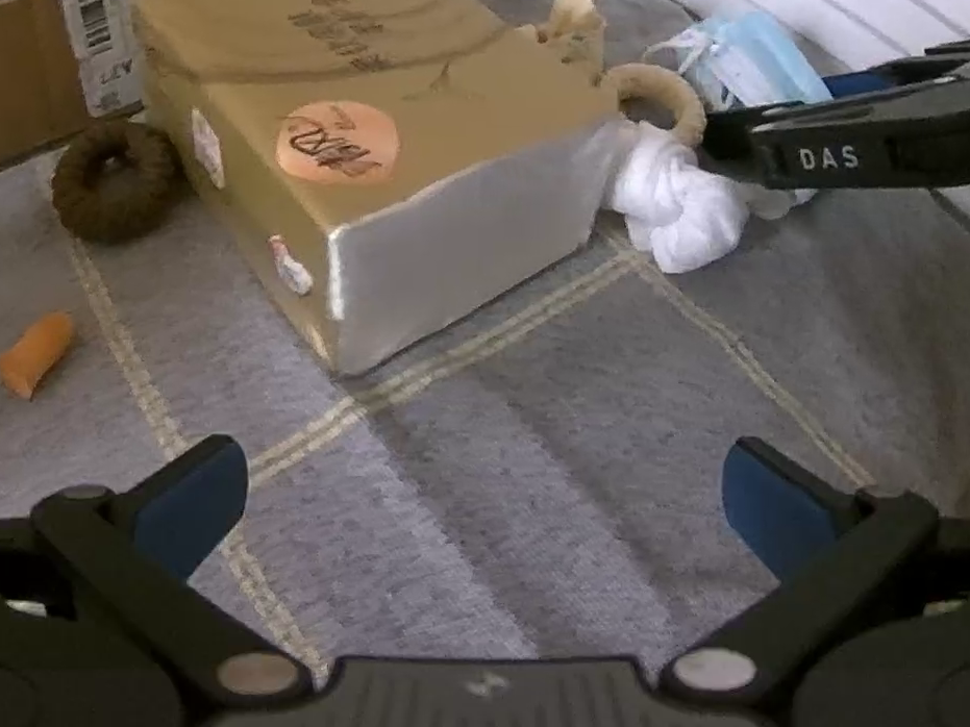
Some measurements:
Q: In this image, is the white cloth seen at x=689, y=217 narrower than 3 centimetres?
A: No.
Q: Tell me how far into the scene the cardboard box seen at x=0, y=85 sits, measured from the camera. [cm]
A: In camera coordinates, the cardboard box seen at x=0, y=85 has a depth of 21.9 centimetres.
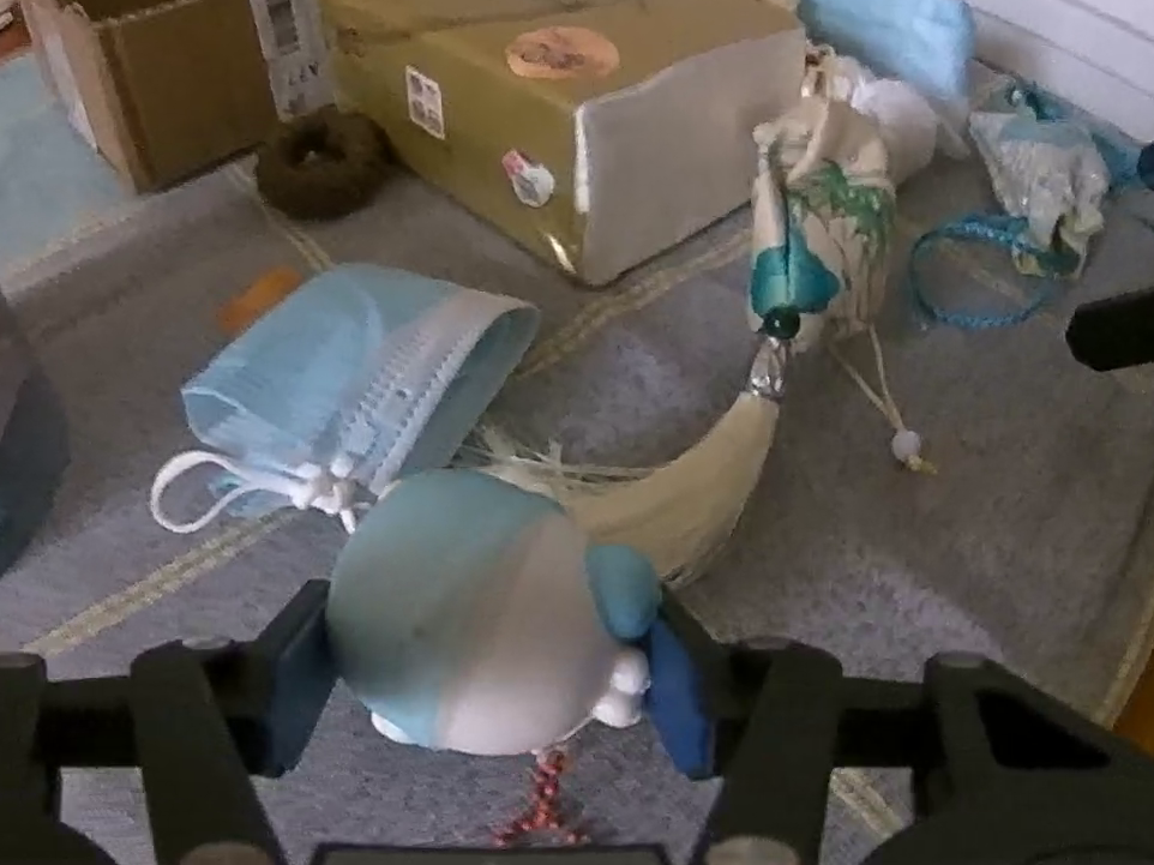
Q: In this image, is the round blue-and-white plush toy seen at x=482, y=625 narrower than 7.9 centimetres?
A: Yes.
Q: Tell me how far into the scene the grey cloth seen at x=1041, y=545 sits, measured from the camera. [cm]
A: In camera coordinates, the grey cloth seen at x=1041, y=545 has a depth of 17.8 centimetres.
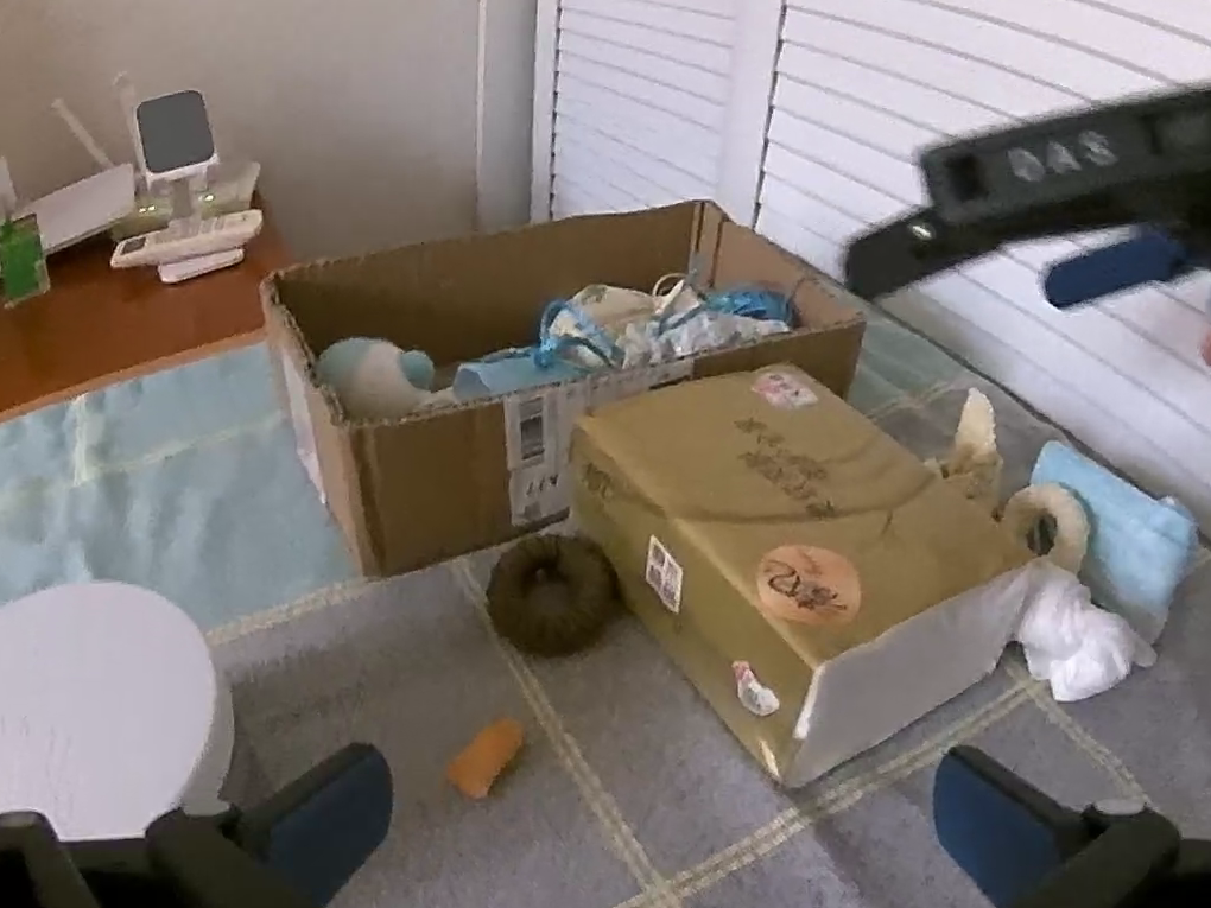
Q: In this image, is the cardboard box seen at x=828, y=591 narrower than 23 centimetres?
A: Yes.
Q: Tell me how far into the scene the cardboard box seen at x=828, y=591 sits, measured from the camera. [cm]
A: In camera coordinates, the cardboard box seen at x=828, y=591 has a depth of 23.9 centimetres.
